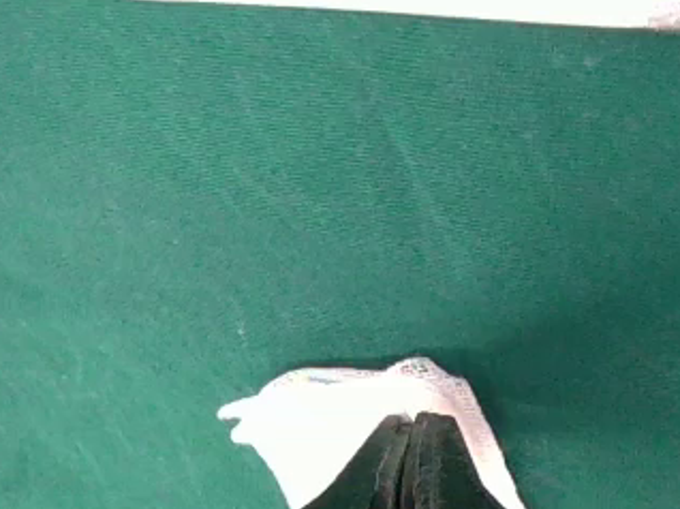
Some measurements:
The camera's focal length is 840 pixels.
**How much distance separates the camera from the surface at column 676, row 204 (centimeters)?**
The camera is 11.6 cm from the surface at column 676, row 204.

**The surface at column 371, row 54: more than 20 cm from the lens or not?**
No.

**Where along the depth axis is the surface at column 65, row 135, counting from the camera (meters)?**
I'd say 0.173 m.

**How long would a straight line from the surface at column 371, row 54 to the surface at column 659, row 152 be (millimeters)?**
Around 45 mm.

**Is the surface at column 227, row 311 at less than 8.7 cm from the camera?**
No.

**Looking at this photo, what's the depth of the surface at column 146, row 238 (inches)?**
Estimated at 7.0 in.

